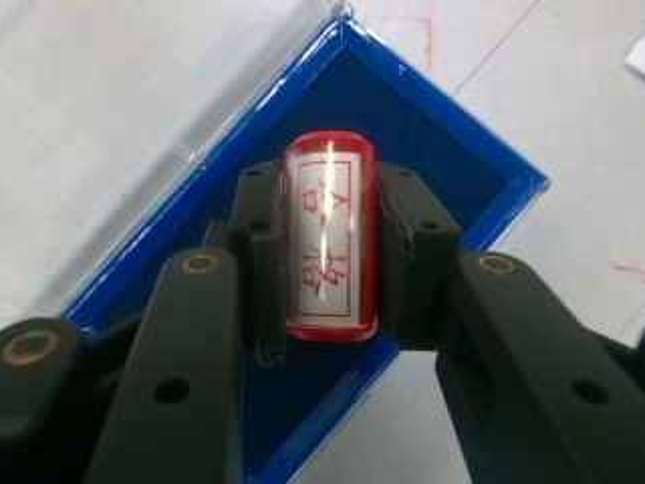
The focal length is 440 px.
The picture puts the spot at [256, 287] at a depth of 0.085 meters.
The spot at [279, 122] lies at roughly 0.135 meters from the camera.
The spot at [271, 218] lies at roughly 0.088 meters from the camera.
